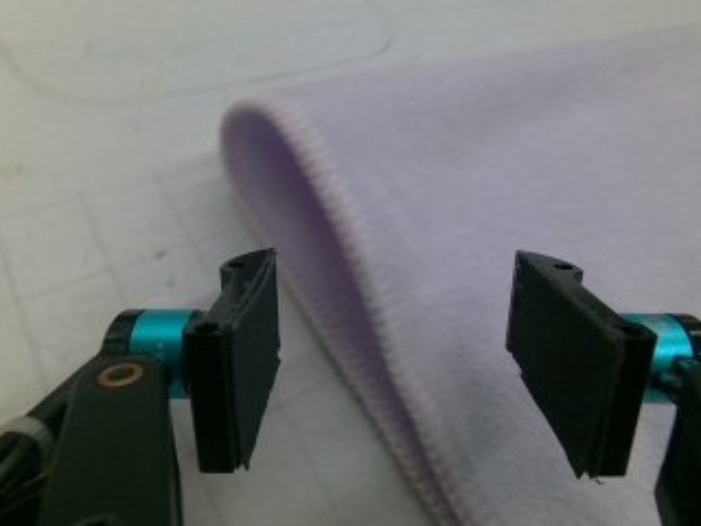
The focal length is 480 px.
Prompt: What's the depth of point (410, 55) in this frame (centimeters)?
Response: Approximately 20 centimeters.

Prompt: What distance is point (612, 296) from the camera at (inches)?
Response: 6 inches from the camera.

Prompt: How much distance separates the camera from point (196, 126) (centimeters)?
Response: Roughly 14 centimeters from the viewpoint.

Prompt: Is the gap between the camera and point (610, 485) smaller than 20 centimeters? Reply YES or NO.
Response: YES

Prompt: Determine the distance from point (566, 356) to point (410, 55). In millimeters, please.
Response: I get 156 millimeters.

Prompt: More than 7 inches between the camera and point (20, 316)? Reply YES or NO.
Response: NO

